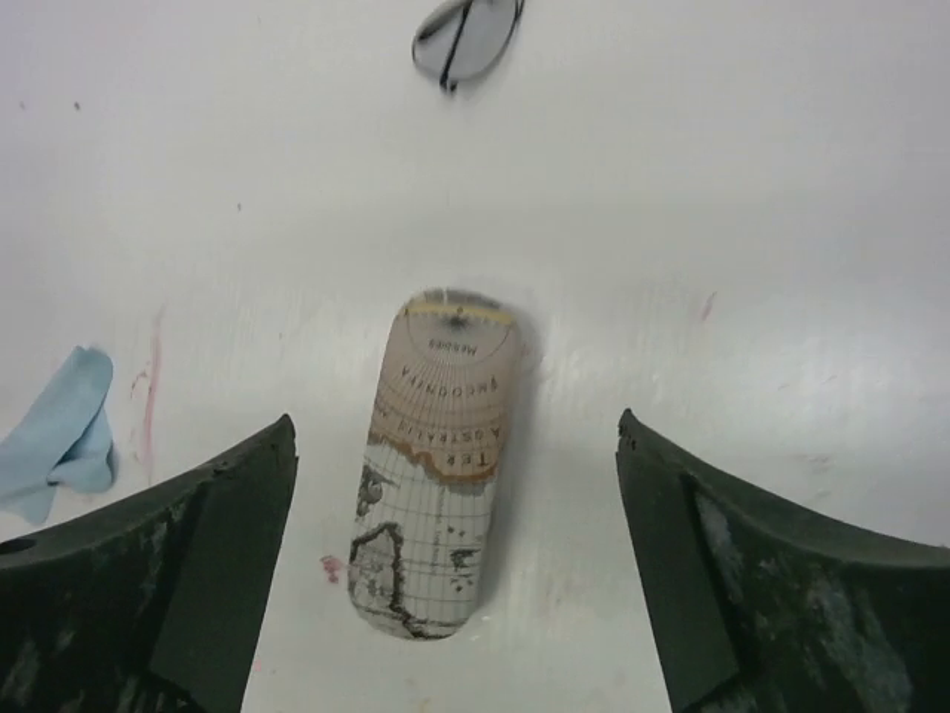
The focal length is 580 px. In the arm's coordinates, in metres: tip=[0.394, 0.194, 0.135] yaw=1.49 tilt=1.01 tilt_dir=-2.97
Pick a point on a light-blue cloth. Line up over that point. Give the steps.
Light-blue cloth: at (61, 444)
Spot straight below the gripper: (569, 425)
Offset right in the image ≈ -0.329 m
Offset up in the image ≈ -0.012 m
Image right, in the arm's axes = (cos(yaw), sin(yaw)) = (cos(1.49), sin(1.49)) = (0.081, 0.997)
Image up, in the arm's axes = (-sin(yaw), cos(yaw)) = (-0.997, 0.081)
Move = offset right · image right + offset up · image up = -0.329 · (0.081, 0.997) + (-0.012) · (-0.997, 0.081) = (-0.015, -0.329) m
Target = tip + move = (0.394, 0.194) + (-0.015, -0.329) = (0.379, -0.135) m
Length of the move = √((-0.015)² + (-0.329)²) = 0.329 m
Already lined up (within 0.02 m)? 0.329 ≥ 0.02, so no
